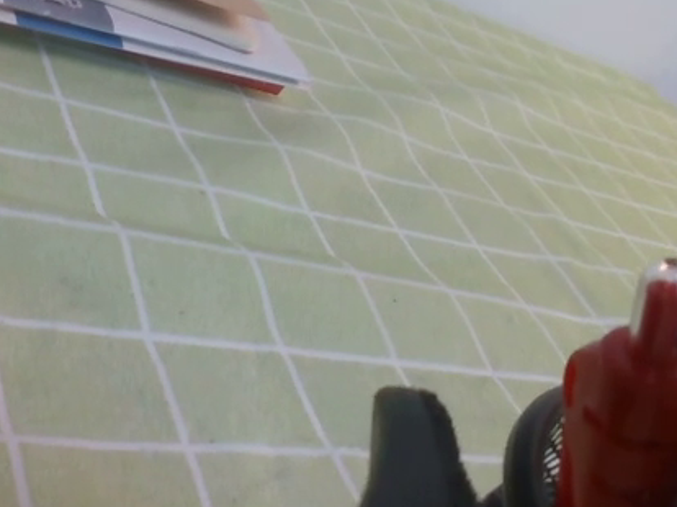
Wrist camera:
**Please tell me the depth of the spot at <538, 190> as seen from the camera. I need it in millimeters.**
539

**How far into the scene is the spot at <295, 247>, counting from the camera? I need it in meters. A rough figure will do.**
0.36

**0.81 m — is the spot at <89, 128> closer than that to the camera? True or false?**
True

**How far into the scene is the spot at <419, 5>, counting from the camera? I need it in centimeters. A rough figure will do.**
70

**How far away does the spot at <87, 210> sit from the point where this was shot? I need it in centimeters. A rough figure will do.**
31

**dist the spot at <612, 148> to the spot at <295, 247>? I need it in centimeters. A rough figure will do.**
38

